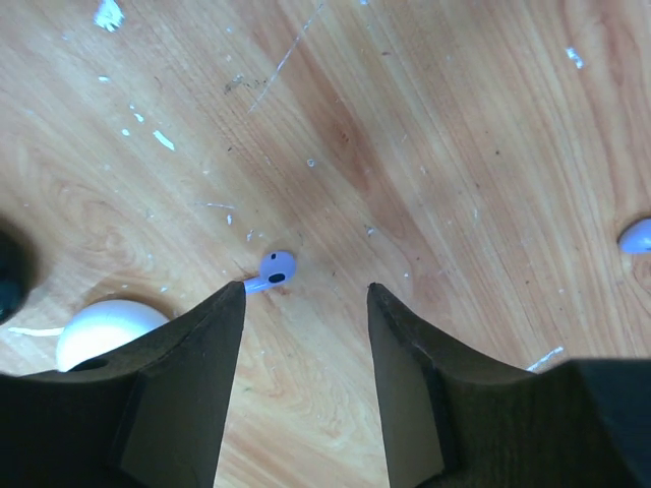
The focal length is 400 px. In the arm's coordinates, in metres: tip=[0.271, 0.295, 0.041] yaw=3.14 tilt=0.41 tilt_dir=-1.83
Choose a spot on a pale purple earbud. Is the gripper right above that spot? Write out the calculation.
Pale purple earbud: pixel (279, 263)
Where the gripper would land: (301, 258)
Gap right in the picture ≈ -0.010 m
Gap up in the picture ≈ 0.001 m
Picture right, in the arm's axes = (cos(yaw), sin(yaw)) = (cos(3.14), sin(3.14)) = (-1.000, 0.002)
Picture up, in the arm's axes = (-sin(yaw), cos(yaw)) = (-0.002, -1.000)
Move = gap right * picture right + gap up * picture up = -0.010 * (-1.000, 0.002) + 0.001 * (-0.002, -1.000) = (0.010, -0.001) m
New position = tip + move = (0.271, 0.295) + (0.010, -0.001) = (0.281, 0.294) m
Length of the move = sqrt(0.010^2 + (-0.001)^2) = 0.010 m
Lined up (within 0.02 m)? 0.010 < 0.02, so yes
